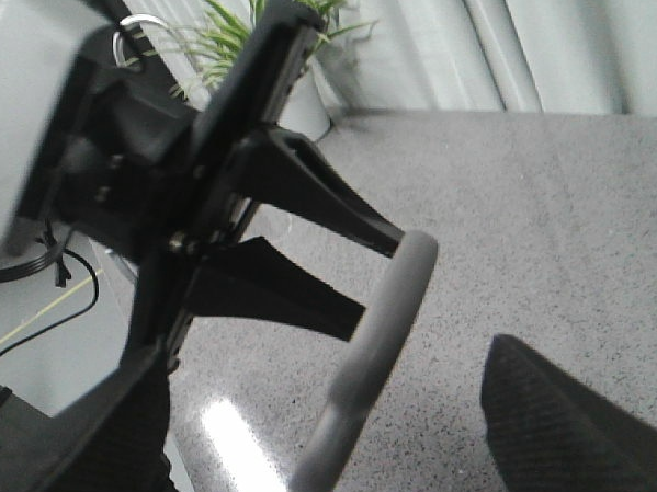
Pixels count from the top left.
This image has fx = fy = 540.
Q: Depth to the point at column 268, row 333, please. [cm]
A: It's roughly 63.6 cm from the lens.
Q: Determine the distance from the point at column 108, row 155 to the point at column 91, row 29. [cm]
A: ~5.6 cm
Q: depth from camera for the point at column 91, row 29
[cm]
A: Close to 14.1 cm.
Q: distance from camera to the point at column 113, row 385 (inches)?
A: 3.7 in or so.
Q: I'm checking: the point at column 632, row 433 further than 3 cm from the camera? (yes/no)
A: Yes
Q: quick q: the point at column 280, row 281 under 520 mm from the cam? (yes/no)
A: Yes
